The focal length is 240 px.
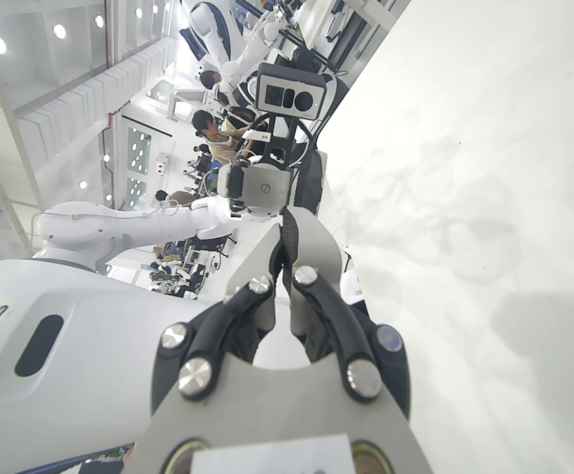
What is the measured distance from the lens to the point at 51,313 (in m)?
0.298

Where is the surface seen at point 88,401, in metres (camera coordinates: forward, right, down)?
(0.287, -0.255, 0.211)

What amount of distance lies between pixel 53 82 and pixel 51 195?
193.7 centimetres

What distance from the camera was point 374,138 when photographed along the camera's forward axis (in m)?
0.369

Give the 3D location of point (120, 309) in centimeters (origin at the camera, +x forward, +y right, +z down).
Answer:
(35.4, -26.5, 11.6)

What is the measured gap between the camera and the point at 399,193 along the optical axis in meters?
0.296

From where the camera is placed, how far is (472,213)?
8.43 inches

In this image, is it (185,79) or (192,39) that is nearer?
(192,39)

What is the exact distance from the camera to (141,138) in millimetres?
4691

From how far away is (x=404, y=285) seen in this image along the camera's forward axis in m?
0.258

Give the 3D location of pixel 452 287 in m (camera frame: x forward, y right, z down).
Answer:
(0.214, 0.160, 0.048)

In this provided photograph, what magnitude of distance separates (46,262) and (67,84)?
547.3 cm

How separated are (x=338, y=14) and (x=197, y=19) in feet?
5.832

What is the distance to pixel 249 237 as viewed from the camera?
3.197 metres

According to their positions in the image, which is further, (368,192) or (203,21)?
(203,21)

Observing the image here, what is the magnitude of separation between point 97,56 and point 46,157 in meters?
2.131

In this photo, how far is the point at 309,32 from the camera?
122.4 centimetres

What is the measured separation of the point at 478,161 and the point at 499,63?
0.359ft

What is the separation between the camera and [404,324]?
0.805 ft

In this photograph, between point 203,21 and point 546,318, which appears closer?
point 546,318

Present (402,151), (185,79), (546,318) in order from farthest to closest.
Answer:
(185,79) → (402,151) → (546,318)

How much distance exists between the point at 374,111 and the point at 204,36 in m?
1.280

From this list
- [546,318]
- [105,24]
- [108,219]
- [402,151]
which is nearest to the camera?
[546,318]
